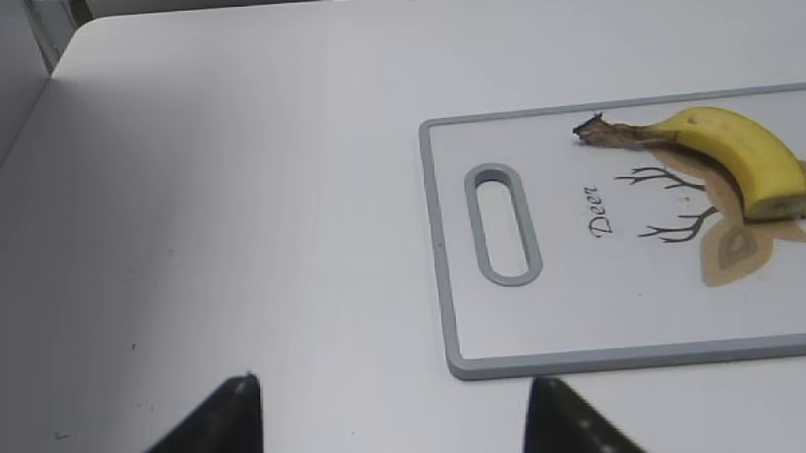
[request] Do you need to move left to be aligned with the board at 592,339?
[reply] No
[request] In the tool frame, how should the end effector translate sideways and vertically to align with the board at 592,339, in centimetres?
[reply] Right 11.9 centimetres, down 11.0 centimetres
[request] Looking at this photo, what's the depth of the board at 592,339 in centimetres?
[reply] About 38.2 centimetres
